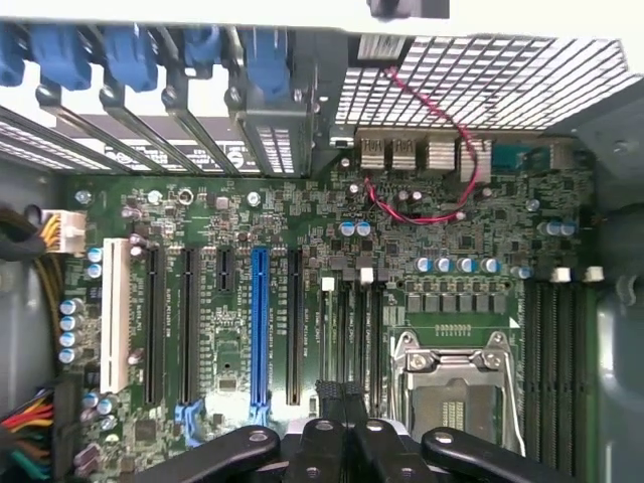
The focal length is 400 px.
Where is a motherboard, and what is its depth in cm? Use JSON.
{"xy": [302, 252], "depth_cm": 23.3}
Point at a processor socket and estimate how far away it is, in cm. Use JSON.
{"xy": [453, 387], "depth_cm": 23.8}
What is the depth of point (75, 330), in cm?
22.8
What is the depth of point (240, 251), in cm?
23.8
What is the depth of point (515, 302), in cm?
24.4
